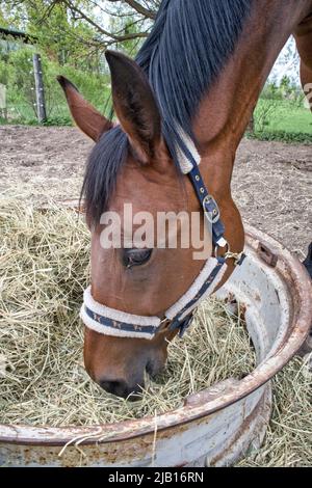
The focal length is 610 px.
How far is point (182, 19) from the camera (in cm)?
120.0
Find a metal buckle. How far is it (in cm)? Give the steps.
Position in the image: (208, 213)
Endpoints: (207, 195), (213, 223)
Size in the image = √((213 − 207)² + (223 − 195)²) = 29 px
Real size ≈ 5.8 cm
Depth = focal length × real size ÷ size in the image = 610 × 5.8 ÷ 29 = 122.0 cm
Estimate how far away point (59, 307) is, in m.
1.740
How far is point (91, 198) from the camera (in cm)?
116.5
